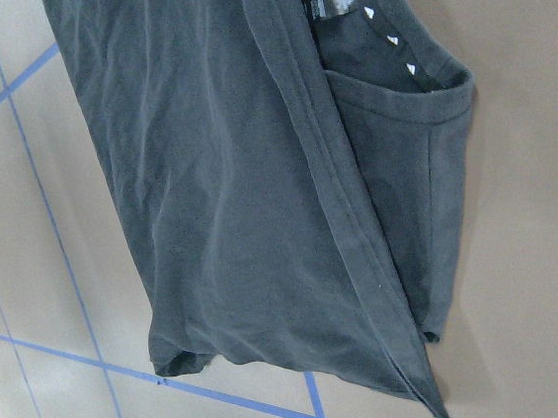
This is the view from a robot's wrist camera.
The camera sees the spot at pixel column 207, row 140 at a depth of 362 millimeters.
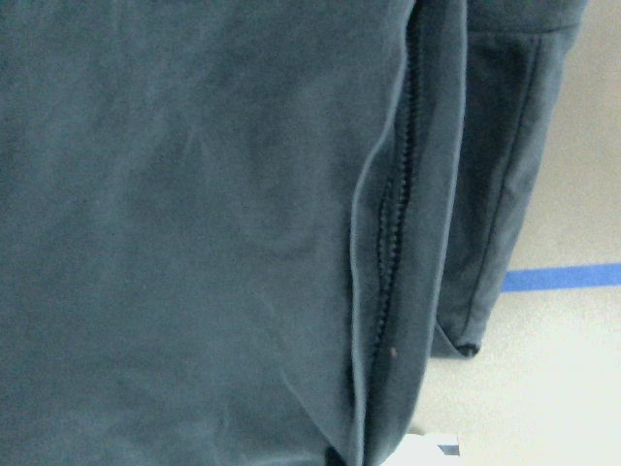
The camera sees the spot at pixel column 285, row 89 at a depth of 185 millimeters.
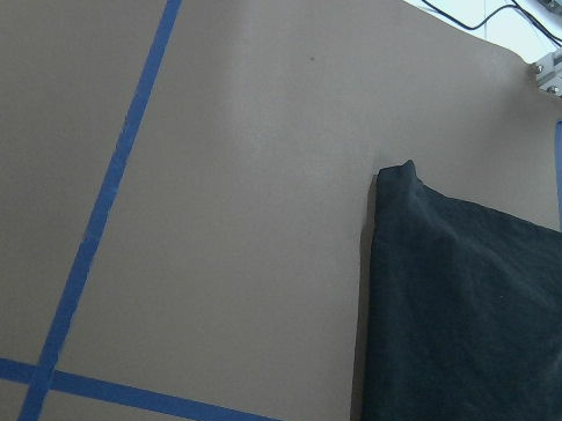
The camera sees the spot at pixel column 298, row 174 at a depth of 402 millimeters.
